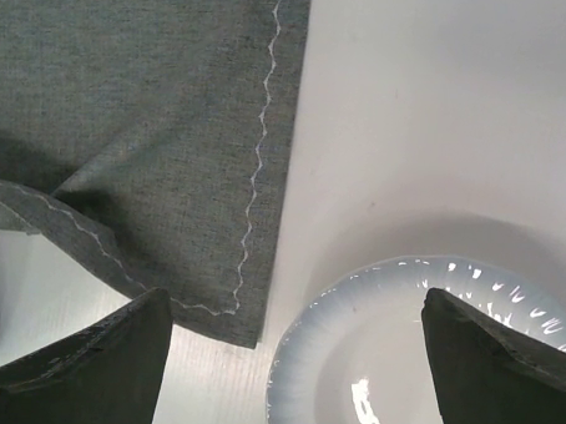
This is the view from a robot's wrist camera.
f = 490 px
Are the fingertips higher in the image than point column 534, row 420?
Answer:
Yes.
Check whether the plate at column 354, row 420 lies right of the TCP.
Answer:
Yes.
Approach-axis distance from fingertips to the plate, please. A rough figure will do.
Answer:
0.04 meters.
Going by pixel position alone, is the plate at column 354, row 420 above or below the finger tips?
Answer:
Below.
